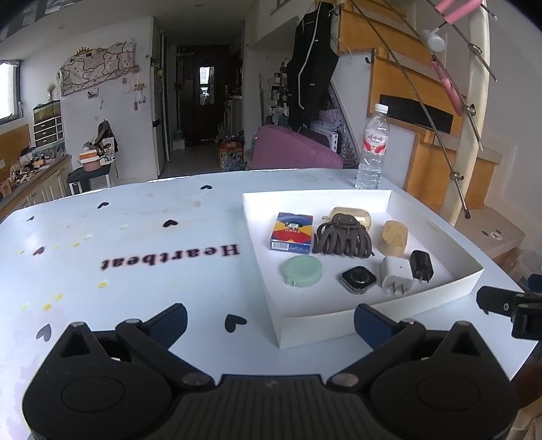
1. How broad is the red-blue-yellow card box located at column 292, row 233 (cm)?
5.8 cm
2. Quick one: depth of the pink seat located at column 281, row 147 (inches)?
43.8 in
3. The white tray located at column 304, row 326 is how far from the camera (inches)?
8.6 in
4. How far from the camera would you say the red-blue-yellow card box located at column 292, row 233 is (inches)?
14.8 in
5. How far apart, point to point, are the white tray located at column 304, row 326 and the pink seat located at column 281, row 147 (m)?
1.041 m
